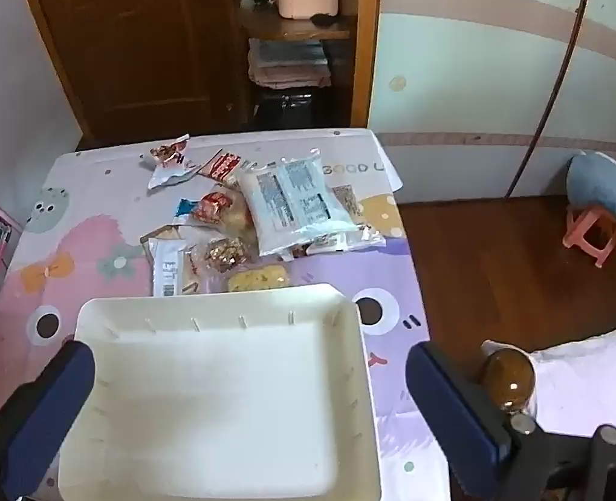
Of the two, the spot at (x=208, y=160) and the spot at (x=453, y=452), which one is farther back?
spot at (x=208, y=160)
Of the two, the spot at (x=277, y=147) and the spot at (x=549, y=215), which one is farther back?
spot at (x=549, y=215)
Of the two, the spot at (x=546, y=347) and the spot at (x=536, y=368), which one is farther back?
spot at (x=546, y=347)
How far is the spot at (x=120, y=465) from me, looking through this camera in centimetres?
33.9
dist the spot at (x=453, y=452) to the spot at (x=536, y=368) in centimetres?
63.6
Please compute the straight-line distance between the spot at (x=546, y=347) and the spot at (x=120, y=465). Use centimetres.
137.4
